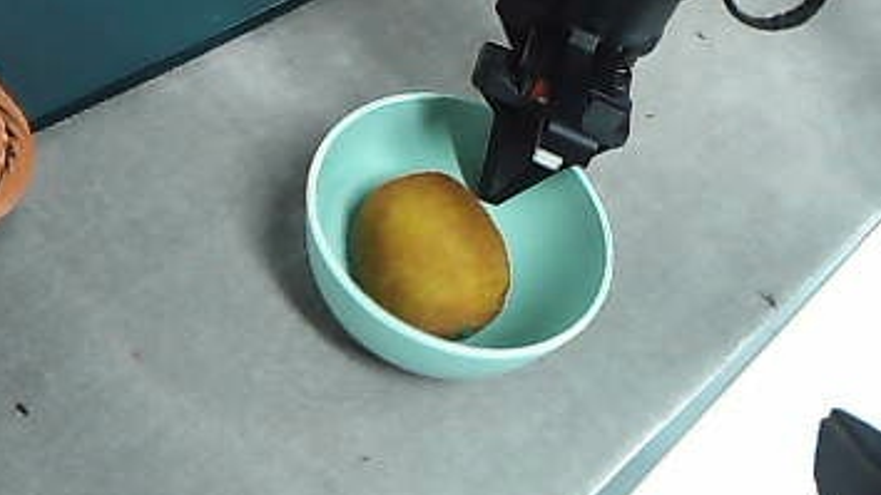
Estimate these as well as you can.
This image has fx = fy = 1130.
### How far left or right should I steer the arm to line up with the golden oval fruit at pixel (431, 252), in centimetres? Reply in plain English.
Measured sideways from the fingers, the position of the golden oval fruit at pixel (431, 252) is 1.0 cm right.

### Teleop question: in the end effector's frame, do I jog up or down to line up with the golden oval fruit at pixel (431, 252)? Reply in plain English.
To aim directly at the golden oval fruit at pixel (431, 252), the end effector must shift, in its own frame, down.

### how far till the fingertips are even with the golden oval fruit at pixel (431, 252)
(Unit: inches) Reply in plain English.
Along the tool axis, the golden oval fruit at pixel (431, 252) sits beyond the tool tip by 11.0 in.

